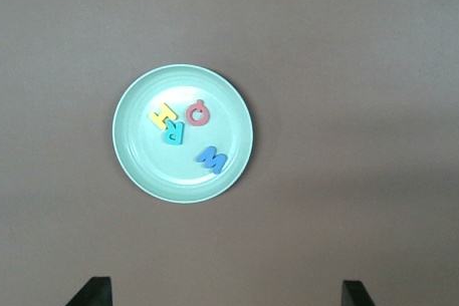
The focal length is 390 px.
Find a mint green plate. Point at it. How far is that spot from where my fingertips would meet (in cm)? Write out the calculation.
Where the fingertips would meet: at (227, 299), depth ≈ 16.4 cm
Mint green plate: at (172, 163), depth ≈ 58.1 cm
Forward = object depth - fingertip depth = 58.1 - 16.4 = 41.7 cm
Right of the fingertips ≈ -10.9 cm
Down from the fingertips ≈ -4.7 cm
Distance = √(forward² + right² + down²) = √(41.7² + (-10.9)² + (-4.7)²) = 43.4 cm
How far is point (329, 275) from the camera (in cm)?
62.2
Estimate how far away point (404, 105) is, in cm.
57.8
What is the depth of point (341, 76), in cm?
57.0
